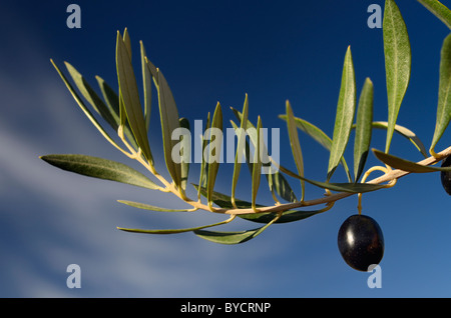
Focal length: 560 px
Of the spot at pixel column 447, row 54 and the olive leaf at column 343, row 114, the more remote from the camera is the olive leaf at column 343, row 114.
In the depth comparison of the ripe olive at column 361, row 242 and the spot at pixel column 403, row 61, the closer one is the spot at pixel column 403, row 61.
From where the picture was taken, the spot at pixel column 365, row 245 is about 20.7 centimeters away.
